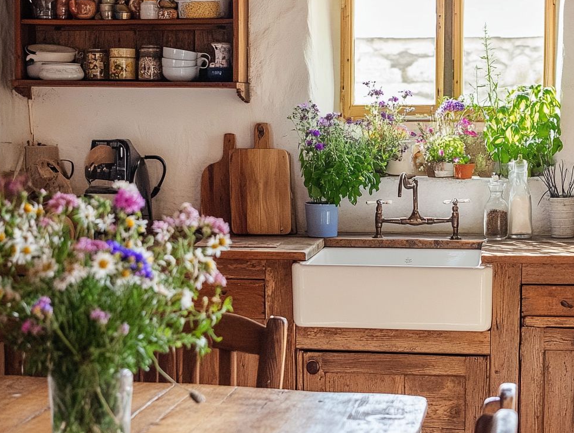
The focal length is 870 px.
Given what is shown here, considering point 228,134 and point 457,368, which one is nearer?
point 457,368

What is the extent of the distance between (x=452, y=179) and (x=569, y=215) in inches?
18.7

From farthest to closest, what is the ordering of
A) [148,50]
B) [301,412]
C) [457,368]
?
1. [148,50]
2. [457,368]
3. [301,412]

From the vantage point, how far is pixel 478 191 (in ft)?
11.4

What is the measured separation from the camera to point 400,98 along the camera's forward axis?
3643 mm

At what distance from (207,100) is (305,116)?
44 centimetres

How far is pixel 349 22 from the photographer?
12.1 ft

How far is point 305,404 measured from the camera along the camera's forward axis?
1.71 metres

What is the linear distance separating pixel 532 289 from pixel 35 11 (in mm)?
2147

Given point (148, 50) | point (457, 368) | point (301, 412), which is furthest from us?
point (148, 50)

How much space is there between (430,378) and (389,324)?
23cm

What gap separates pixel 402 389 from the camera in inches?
113

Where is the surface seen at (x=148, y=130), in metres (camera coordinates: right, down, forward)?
(-0.56, -0.35, 3.58)

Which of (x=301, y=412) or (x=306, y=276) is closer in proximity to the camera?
(x=301, y=412)

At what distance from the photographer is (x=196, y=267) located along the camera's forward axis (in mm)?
1337

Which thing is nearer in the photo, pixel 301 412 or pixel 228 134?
pixel 301 412

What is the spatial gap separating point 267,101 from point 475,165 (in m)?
0.89

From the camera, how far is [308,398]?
175cm

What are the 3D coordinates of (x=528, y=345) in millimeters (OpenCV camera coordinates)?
(790, 420, 2806)

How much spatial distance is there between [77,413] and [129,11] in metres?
2.43

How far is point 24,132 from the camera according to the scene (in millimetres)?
3594

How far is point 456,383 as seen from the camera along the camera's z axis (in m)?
2.84

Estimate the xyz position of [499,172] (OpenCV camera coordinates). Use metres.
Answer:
(0.85, -0.18, 3.47)
